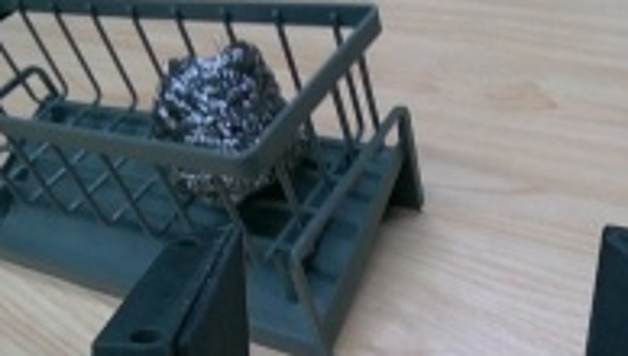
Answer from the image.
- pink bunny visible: no
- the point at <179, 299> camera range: 8 cm
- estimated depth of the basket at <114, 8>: 34 cm
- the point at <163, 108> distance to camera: 28 cm
